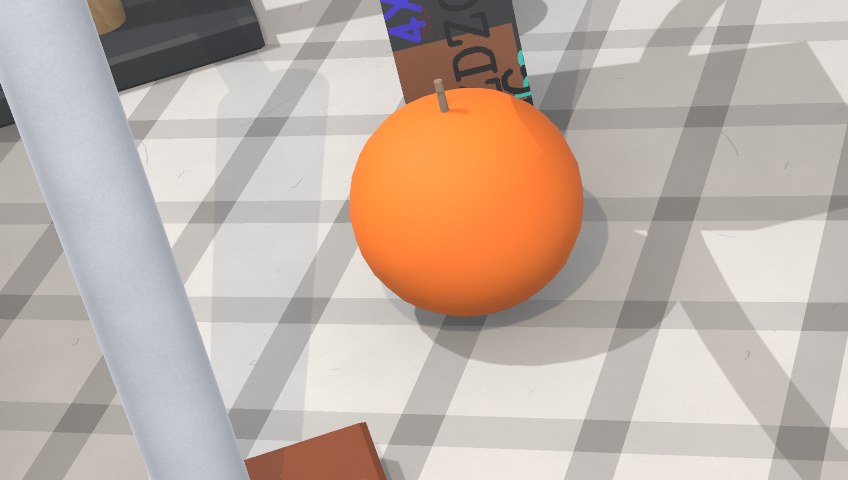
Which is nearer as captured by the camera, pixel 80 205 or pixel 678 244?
pixel 80 205

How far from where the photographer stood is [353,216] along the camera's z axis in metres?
0.59

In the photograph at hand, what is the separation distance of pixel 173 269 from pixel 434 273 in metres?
0.13

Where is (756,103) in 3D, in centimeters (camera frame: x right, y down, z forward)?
(11.3, -4.6, 67.2)

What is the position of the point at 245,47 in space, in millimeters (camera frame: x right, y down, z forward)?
(-70, -76, 778)

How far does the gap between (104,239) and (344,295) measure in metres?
0.19

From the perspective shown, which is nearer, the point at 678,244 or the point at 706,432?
the point at 706,432

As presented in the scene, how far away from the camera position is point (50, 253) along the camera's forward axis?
68.8 cm

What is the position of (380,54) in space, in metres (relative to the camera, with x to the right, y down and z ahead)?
(-0.017, -0.071, 0.757)

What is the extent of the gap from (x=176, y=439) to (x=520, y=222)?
0.14 meters

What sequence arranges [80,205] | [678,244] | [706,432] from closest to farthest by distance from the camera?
[80,205], [706,432], [678,244]

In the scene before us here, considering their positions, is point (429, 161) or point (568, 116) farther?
point (568, 116)

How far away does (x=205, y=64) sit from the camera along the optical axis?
0.78 m

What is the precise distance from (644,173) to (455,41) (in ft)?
0.28

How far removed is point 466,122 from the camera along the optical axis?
57.4cm

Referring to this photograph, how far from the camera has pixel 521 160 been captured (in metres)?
0.57

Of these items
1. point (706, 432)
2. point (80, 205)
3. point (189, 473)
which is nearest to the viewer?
point (80, 205)

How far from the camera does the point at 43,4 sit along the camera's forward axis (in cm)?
41.0

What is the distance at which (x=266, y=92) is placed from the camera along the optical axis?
0.75 meters

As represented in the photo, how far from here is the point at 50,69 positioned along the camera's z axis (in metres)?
0.42

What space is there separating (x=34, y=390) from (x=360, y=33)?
222 mm

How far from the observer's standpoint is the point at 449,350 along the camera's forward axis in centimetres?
59.4

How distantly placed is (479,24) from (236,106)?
0.16 metres
